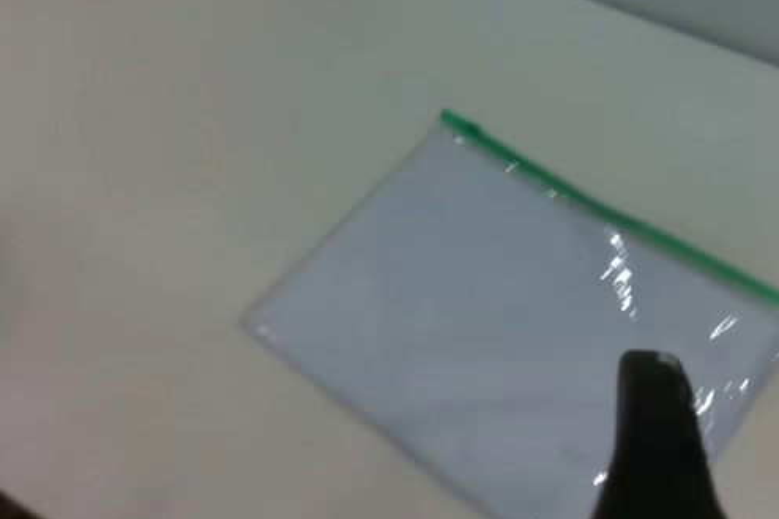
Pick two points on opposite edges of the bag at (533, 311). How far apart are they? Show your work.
Physical size: about 22.6 cm
Opposite edges: (426, 467), (606, 208)
Size in pixels = sqrt((606 - 426)^2 + (467 - 208)^2) = 315 px
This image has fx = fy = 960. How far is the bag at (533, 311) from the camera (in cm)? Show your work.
Distance = focal length * physical size / size in pixels = 960 * 22.6 / 315 = 68.9 cm
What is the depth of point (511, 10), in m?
0.839
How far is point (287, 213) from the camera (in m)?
0.718
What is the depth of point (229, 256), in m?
0.699
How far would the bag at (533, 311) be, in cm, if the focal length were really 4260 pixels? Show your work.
Distance = focal length * physical size / size in pixels = 4260 * 22.6 / 315 = 305.6 cm
